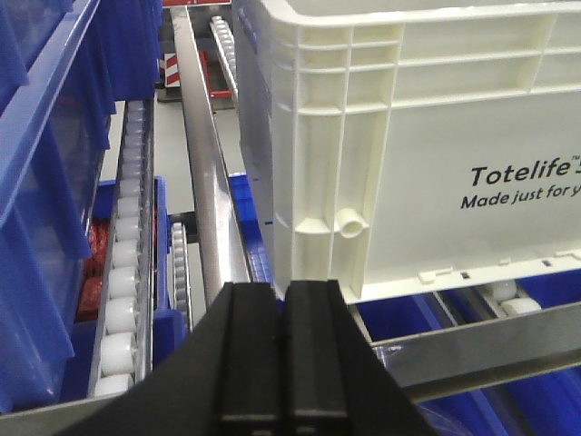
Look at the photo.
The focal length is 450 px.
**Question:** Depth reading at the box seen at <428, 154>? Tell me briefly. It may not be in the frame, in which case answer "none".
**Answer:** It's 11.5 inches away.

**Question:** Can you tell how far pixel <149, 22> is from the camera? Tell me briefly.
**Answer:** 25.4 inches.

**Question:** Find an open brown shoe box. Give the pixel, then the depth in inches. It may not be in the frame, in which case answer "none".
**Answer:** none

